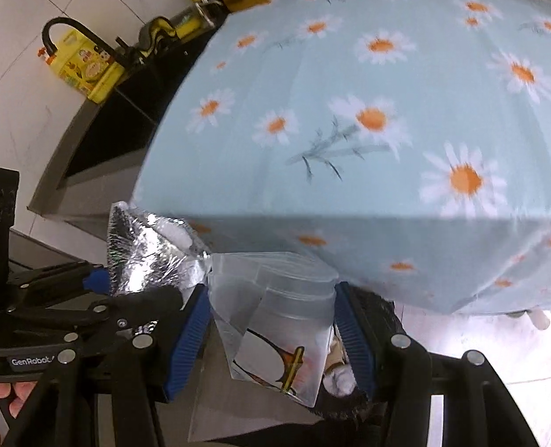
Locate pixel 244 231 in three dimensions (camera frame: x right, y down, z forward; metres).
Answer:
(-0.026, 0.007, 0.228)

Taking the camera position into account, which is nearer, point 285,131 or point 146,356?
point 146,356

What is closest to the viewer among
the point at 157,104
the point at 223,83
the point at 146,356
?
the point at 146,356

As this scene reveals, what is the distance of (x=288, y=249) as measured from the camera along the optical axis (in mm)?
259

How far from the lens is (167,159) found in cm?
26.1

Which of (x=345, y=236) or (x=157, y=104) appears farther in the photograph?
(x=157, y=104)

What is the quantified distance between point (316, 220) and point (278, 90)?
13.4 cm

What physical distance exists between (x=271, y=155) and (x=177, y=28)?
50.4cm

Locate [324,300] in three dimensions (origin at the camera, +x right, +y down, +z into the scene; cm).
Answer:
(2.2, 3.4, 11.6)

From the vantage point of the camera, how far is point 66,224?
0.575 meters

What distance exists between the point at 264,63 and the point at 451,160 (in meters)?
0.220

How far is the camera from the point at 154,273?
14.4cm

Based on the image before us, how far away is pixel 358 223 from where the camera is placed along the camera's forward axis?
0.529 feet

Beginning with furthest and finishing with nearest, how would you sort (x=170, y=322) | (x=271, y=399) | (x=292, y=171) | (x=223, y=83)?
(x=271, y=399) → (x=223, y=83) → (x=292, y=171) → (x=170, y=322)

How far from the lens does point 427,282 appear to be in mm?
270

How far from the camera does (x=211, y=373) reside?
1073 mm

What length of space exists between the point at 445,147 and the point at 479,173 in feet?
0.089

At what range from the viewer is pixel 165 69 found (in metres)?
0.517

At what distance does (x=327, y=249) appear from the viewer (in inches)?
9.15

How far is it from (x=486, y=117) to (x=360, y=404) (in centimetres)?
44.9

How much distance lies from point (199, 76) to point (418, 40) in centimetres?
27.2

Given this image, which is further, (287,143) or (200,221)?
(200,221)

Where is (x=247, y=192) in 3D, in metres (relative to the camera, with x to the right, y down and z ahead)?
(-0.020, -0.023, 0.193)
